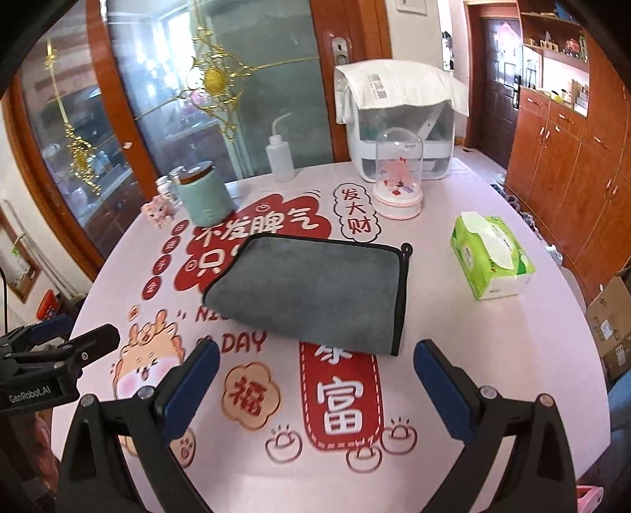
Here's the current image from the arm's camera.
Query: Which one's further back, the table at pixel (x=454, y=324) or the spot at (x=364, y=444)?
1. the table at pixel (x=454, y=324) 2. the spot at (x=364, y=444)
Result: 1.
Query: Need depth of the green tissue pack at pixel (x=493, y=257) from the camera.
1. 27 centimeters 2. 6 centimeters 3. 13 centimeters
Result: 1.
Query: Between the spot at (x=397, y=100) and the spot at (x=282, y=156), how much farther out is the latter?
1. 21 centimeters 2. 41 centimeters
Result: 1.
Query: Can you tell me whether the spot at (x=395, y=176) or the spot at (x=176, y=384) is closer to the camera?
1. the spot at (x=395, y=176) 2. the spot at (x=176, y=384)
Result: 2.
Query: Is the spot at (x=363, y=265) more in the foreground than the spot at (x=356, y=172)?
1. No 2. Yes
Result: 2.
